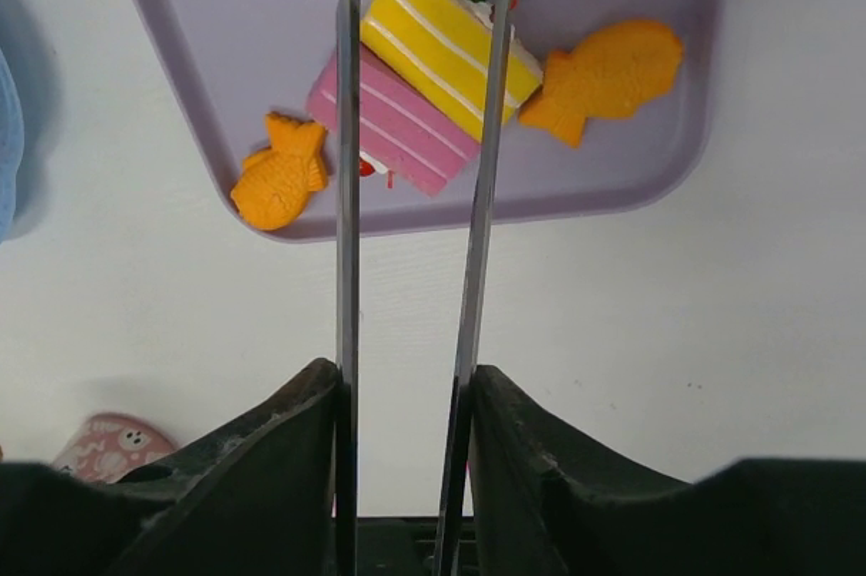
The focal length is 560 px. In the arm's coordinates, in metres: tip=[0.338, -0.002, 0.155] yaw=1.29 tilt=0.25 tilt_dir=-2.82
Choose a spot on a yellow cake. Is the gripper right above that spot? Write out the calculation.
Yellow cake: at (434, 34)
Going straight down, the gripper lands at: (445, 185)
Gap right in the image ~ -0.006 m
Gap up in the image ~ 0.058 m
Image right, in the arm's axes = (cos(yaw), sin(yaw)) = (cos(1.29), sin(1.29)) = (0.277, 0.961)
Image up, in the arm's axes = (-sin(yaw), cos(yaw)) = (-0.961, 0.277)
Move = gap right * image right + gap up * image up = -0.006 * (0.277, 0.961) + 0.058 * (-0.961, 0.277) = (-0.057, 0.010) m
Goal = tip + move = (0.338, -0.002) + (-0.057, 0.010) = (0.281, 0.008) m
Distance to move = sqrt((-0.057)**2 + 0.010**2) = 0.058 m
Lined up (within 0.02 m)? 0.058 >= 0.02, so no
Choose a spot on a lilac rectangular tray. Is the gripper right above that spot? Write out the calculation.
Lilac rectangular tray: at (240, 30)
Going straight down, the gripper lands at: (445, 185)
Gap right in the image ~ -0.091 m
Gap up in the image ~ 0.052 m
Image right, in the arm's axes = (cos(yaw), sin(yaw)) = (cos(1.29), sin(1.29)) = (0.277, 0.961)
Image up, in the arm's axes = (-sin(yaw), cos(yaw)) = (-0.961, 0.277)
Move = gap right * image right + gap up * image up = -0.091 * (0.277, 0.961) + 0.052 * (-0.961, 0.277) = (-0.075, -0.073) m
Goal = tip + move = (0.338, -0.002) + (-0.075, -0.073) = (0.263, -0.075) m
Distance to move = sqrt((-0.075)**2 + (-0.073)**2) = 0.105 m
Lined up (within 0.02 m)? 0.105 >= 0.02, so no
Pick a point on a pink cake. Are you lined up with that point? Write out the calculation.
Pink cake: at (405, 133)
Going straight down, the gripper lands at: (445, 185)
Gap right in the image ~ -0.017 m
Gap up in the image ~ 0.022 m
Image right, in the arm's axes = (cos(yaw), sin(yaw)) = (cos(1.29), sin(1.29)) = (0.277, 0.961)
Image up, in the arm's axes = (-sin(yaw), cos(yaw)) = (-0.961, 0.277)
Move = gap right * image right + gap up * image up = -0.017 * (0.277, 0.961) + 0.022 * (-0.961, 0.277) = (-0.026, -0.010) m
Goal = tip + move = (0.338, -0.002) + (-0.026, -0.010) = (0.312, -0.012) m
Distance to move = sqrt((-0.026)**2 + (-0.010)**2) = 0.028 m
Lined up (within 0.02 m)? 0.028 >= 0.02, so no
